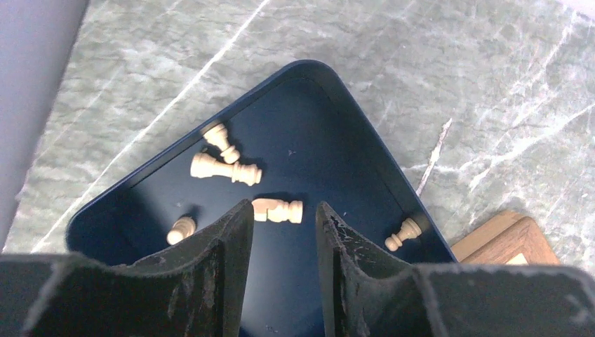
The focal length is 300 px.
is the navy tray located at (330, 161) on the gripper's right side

yes

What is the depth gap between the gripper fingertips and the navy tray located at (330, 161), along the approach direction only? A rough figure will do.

approximately 7cm

